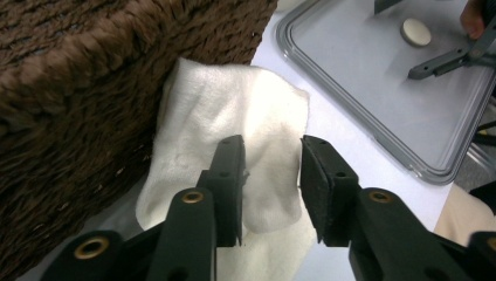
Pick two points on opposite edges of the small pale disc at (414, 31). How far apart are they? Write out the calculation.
Actual size ≈ 3.4 cm
Edge pixels: (404, 21), (426, 43)
Apparent size = √((426 - 404)² + (43 - 21)²) = 31 px
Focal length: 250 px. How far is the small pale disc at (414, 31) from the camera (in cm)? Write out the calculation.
Depth = focal length × actual size / apparent size = 250 × 3.4 / 31 = 27.4 cm
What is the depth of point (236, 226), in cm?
7.5
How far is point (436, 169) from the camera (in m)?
0.215
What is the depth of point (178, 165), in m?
0.093
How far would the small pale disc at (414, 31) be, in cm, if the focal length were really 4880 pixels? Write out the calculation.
Depth = focal length × actual size / apparent size = 4880 × 3.4 / 31 = 535.2 cm
